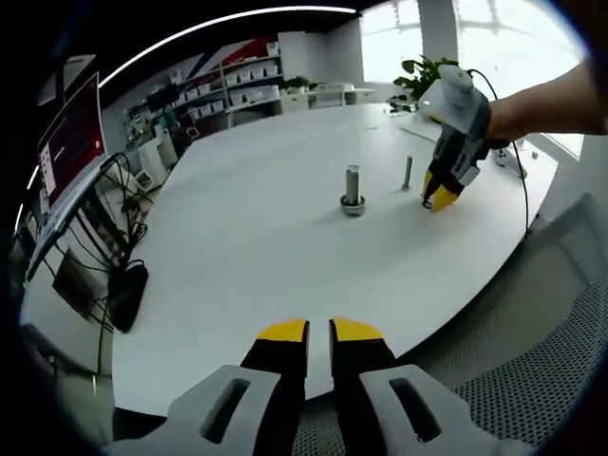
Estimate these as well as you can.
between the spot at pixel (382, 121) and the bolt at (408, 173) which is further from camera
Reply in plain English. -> In terms of distance to the camera, between the spot at pixel (382, 121) and the bolt at (408, 173) the larger belongs to the spot at pixel (382, 121).
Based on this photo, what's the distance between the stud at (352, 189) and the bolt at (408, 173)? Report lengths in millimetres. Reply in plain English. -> As the crow flies, the stud at (352, 189) to the bolt at (408, 173) is 119 mm.
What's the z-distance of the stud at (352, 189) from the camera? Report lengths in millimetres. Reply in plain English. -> As far as I can tell, the stud at (352, 189) is 260 mm from the camera.
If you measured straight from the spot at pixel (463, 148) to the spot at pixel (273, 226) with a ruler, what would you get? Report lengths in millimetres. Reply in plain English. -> The segment joining the spot at pixel (463, 148) and the spot at pixel (273, 226) has a length of 283 mm.
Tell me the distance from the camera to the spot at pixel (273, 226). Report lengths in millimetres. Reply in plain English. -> The spot at pixel (273, 226) appears at a camera distance of 280 mm.
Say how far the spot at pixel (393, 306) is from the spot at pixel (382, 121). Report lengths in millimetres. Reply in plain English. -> The direct distance between the spot at pixel (393, 306) and the spot at pixel (382, 121) works out to 786 mm.
